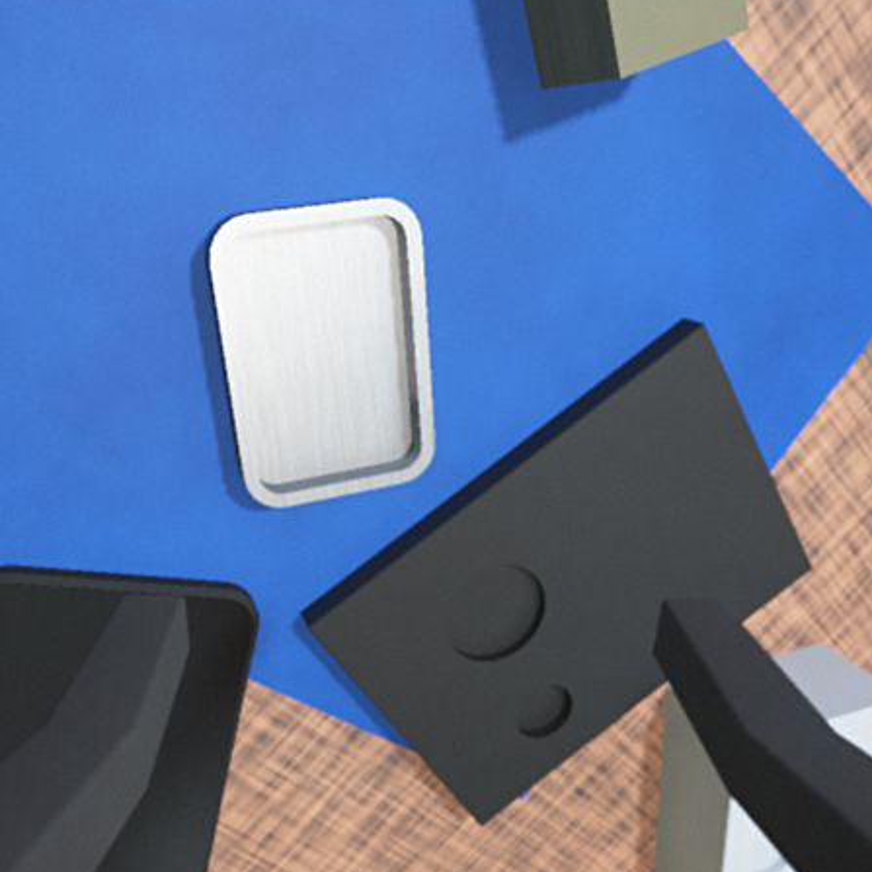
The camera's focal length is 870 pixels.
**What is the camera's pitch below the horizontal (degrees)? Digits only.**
62

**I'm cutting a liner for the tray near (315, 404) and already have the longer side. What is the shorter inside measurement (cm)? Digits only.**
4

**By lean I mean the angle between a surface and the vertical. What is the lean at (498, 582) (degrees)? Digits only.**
90

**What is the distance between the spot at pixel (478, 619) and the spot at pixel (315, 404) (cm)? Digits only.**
9

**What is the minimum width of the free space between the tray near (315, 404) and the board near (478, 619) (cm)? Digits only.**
2

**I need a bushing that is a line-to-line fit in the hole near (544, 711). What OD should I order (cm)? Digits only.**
2

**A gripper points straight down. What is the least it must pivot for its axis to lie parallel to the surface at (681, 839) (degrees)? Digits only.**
0

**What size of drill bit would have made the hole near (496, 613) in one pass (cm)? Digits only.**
3

